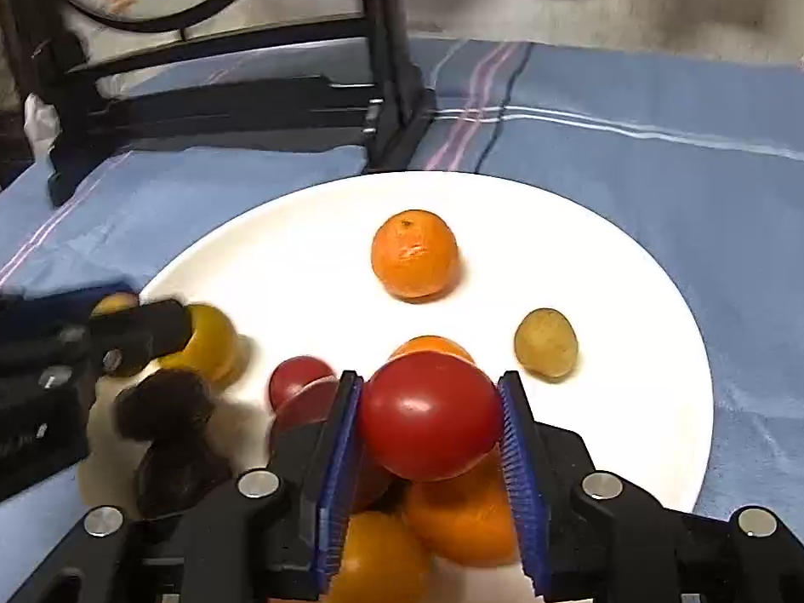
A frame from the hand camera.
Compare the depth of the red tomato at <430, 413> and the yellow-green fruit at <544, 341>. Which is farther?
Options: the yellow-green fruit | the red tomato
the yellow-green fruit
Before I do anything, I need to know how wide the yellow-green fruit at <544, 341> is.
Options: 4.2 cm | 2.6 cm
2.6 cm
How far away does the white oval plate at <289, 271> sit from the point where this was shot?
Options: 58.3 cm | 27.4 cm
27.4 cm
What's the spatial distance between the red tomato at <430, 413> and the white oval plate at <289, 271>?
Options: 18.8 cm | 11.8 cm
18.8 cm
